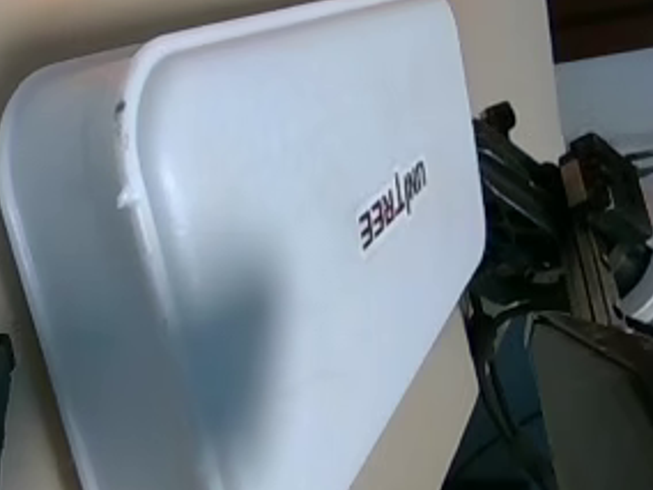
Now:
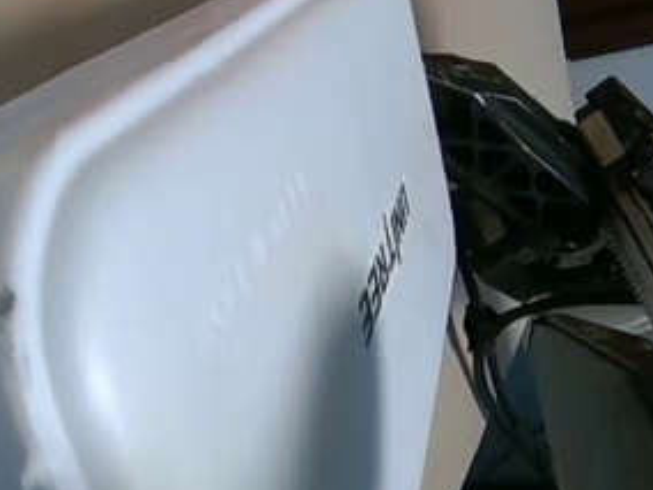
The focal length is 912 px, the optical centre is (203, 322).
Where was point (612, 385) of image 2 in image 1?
on the gripper
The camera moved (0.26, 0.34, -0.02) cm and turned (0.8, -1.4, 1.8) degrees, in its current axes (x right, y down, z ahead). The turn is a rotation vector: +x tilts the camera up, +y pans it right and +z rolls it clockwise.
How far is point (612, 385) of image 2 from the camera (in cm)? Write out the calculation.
Match in image 1: it moves with the camera, so can't triangulate
Depth ≈ 9.8 cm
